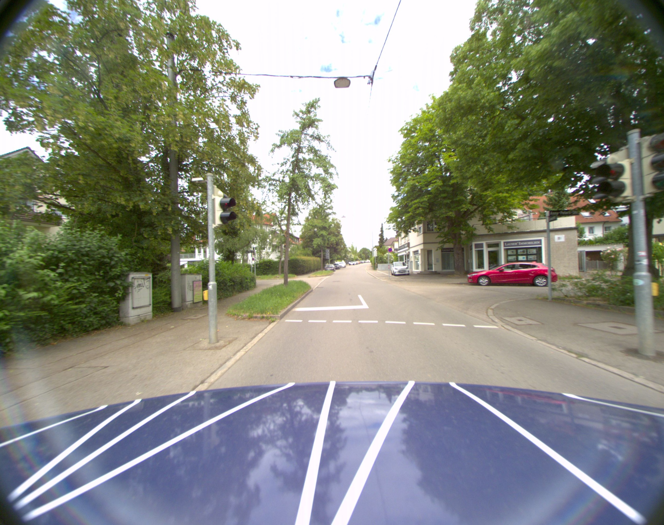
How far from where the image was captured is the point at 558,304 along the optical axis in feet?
26.7

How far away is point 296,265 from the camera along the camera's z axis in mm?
34477

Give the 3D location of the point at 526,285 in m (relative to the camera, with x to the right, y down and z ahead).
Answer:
(11.07, 1.16, 13.36)

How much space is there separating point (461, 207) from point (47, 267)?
75.6ft

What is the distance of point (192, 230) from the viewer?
964 cm

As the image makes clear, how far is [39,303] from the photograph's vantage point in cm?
457

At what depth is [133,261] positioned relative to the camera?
7.53m

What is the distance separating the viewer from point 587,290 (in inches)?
291

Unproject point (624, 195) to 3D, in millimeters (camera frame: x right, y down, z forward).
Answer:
(4462, -1066, 3572)

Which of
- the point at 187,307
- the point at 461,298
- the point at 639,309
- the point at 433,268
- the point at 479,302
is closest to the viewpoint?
the point at 639,309

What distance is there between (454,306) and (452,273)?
17.0 metres

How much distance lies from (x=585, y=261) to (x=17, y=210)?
3447 centimetres

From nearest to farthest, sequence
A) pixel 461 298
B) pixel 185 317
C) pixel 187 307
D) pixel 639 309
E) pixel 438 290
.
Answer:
pixel 639 309
pixel 185 317
pixel 187 307
pixel 461 298
pixel 438 290

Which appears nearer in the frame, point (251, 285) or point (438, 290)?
point (438, 290)

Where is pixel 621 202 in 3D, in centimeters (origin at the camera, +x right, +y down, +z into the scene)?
(429, -93, 348)

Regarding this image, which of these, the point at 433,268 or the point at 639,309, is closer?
the point at 639,309

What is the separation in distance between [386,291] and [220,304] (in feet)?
31.0

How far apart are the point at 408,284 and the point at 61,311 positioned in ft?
61.3

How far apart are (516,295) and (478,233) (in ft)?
31.0

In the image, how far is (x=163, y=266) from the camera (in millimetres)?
14123

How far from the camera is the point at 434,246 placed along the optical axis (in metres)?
24.5

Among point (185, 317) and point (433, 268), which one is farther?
point (433, 268)

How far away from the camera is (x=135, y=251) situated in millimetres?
7774
